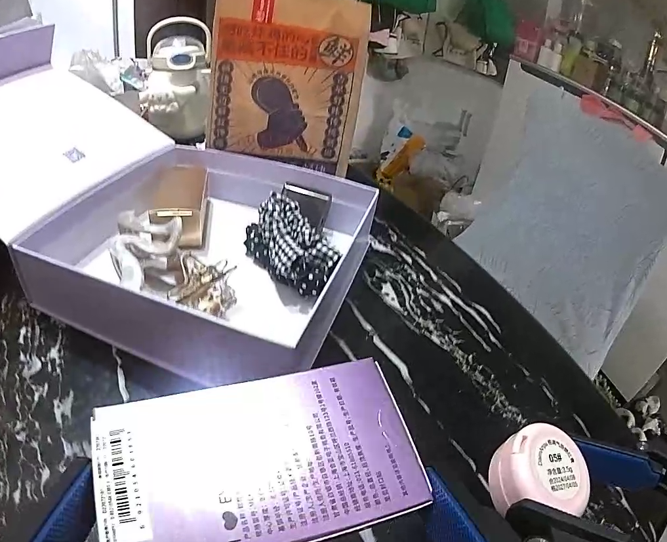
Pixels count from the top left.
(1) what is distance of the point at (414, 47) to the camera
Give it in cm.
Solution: Its depth is about 201.9 centimeters.
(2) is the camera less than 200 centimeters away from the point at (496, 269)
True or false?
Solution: true
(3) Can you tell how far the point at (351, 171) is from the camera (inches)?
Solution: Approximately 22.0 inches.
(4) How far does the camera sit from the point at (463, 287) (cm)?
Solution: Approximately 37.1 centimeters.
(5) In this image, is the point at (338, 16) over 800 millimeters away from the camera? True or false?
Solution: false
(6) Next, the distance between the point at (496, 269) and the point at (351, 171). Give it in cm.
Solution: 45.6 centimeters
